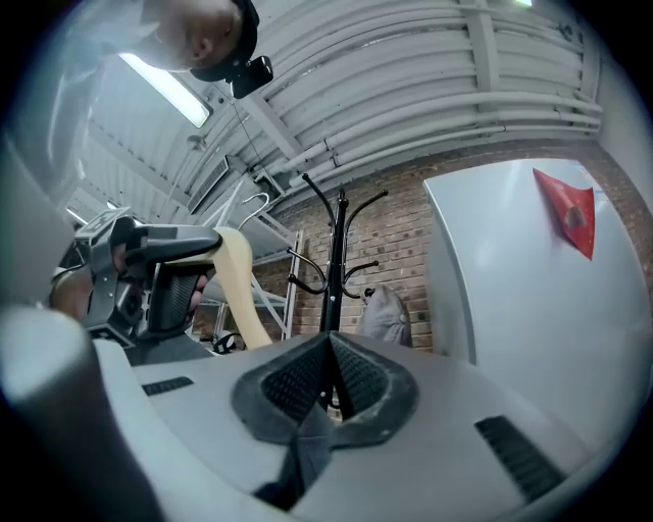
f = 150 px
### how far away is the surface at (271, 288) from the surface at (338, 321)
Best guess: 1.02 metres.

### Work out which of the surface at (260, 232) and the surface at (224, 191) is closer to the camera.
The surface at (260, 232).

### Any idea how far the surface at (224, 191) is from the surface at (262, 266)?
~1.05 metres

### How far into the scene is the surface at (284, 281), counting from the camera?
Roughly 1.23 metres from the viewpoint.

### From this vantage point, how far off is the surface at (420, 163)?
I'd say 1.02 metres.

### The surface at (262, 266) and the surface at (271, 288): which one is nearer to the camera?
Closer: the surface at (271, 288)

